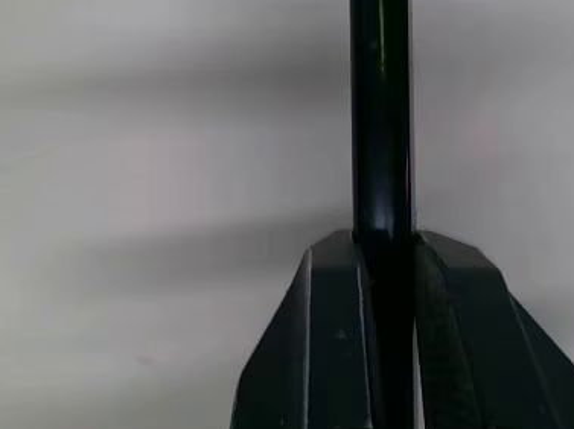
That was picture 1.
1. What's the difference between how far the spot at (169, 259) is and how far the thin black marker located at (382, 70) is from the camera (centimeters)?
5.9
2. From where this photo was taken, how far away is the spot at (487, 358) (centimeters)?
6.4
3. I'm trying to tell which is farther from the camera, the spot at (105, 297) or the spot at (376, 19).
spot at (105, 297)
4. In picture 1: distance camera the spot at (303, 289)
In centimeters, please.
7.6
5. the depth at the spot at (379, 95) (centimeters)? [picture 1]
9.2
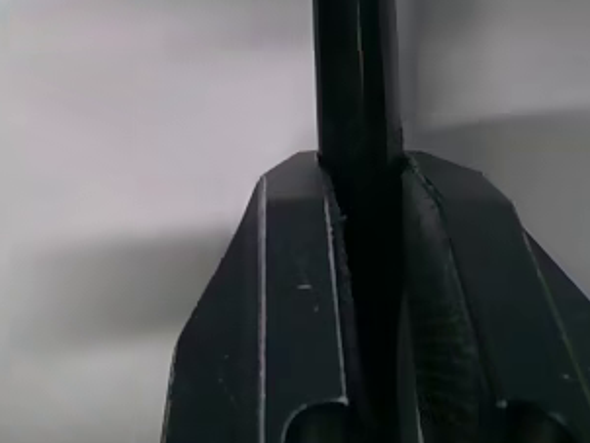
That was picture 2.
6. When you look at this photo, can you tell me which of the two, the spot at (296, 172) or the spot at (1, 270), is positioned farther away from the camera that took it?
spot at (1, 270)
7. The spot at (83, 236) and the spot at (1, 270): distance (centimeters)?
1.3
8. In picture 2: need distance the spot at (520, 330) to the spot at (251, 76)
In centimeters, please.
6.4
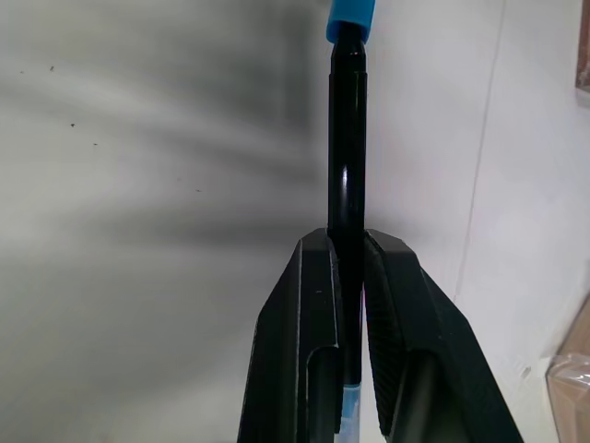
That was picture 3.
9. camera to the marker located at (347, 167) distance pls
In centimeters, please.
9.2
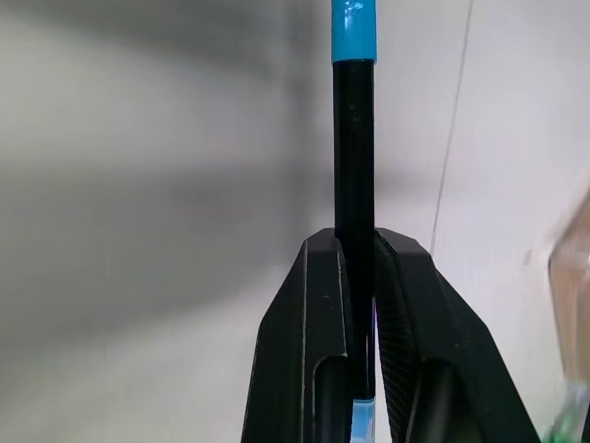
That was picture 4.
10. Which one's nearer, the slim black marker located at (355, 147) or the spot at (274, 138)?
slim black marker located at (355, 147)
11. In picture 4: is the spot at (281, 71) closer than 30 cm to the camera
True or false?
True.
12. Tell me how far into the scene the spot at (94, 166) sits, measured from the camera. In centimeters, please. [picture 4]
9.3
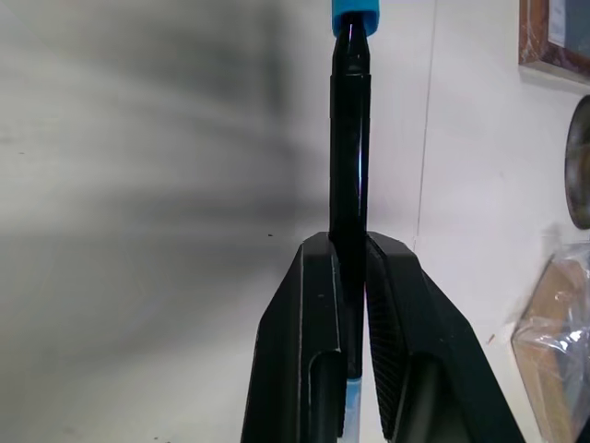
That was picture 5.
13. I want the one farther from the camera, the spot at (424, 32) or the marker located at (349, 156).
spot at (424, 32)
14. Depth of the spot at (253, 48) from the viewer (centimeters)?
15.2
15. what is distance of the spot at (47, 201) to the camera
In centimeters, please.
10.9
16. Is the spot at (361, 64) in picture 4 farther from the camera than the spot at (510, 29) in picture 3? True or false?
False.
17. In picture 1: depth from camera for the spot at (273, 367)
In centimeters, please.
6.6
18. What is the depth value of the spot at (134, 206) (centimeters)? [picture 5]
12.5
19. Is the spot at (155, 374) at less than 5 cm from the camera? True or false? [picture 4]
False.
